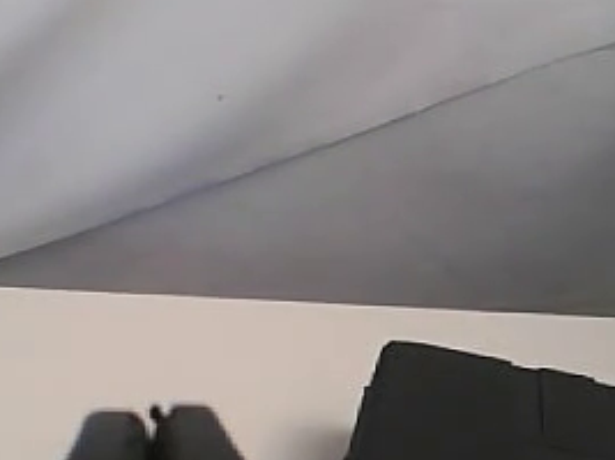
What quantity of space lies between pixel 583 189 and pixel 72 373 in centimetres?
60.2

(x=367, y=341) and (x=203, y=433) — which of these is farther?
(x=367, y=341)

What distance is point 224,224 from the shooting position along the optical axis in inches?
39.37

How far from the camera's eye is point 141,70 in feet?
3.031

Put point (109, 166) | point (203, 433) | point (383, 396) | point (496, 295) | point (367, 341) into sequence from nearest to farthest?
point (203, 433) < point (383, 396) < point (367, 341) < point (109, 166) < point (496, 295)

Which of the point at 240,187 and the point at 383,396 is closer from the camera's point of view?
the point at 383,396

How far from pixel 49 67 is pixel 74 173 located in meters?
0.095

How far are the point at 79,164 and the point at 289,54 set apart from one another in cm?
19.8

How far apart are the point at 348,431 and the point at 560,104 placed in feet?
1.697

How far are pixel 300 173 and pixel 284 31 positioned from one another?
0.128m

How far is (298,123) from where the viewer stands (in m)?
0.978

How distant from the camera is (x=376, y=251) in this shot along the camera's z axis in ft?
3.438

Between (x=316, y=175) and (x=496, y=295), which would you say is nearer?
(x=316, y=175)

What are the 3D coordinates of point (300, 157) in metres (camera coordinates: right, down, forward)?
(-0.006, -0.063, 0.991)

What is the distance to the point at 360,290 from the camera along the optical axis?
106.2cm

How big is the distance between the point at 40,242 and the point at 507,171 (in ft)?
1.368

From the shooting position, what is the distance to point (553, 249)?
108.3cm

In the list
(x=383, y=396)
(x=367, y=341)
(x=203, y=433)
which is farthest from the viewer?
(x=367, y=341)

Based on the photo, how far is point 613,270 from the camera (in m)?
1.103

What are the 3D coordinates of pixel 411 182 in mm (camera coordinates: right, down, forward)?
(90, -42, 1026)

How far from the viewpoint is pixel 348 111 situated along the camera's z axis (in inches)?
38.75

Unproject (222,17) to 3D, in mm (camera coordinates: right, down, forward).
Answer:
(-69, -174, 924)

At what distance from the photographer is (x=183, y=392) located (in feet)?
1.980
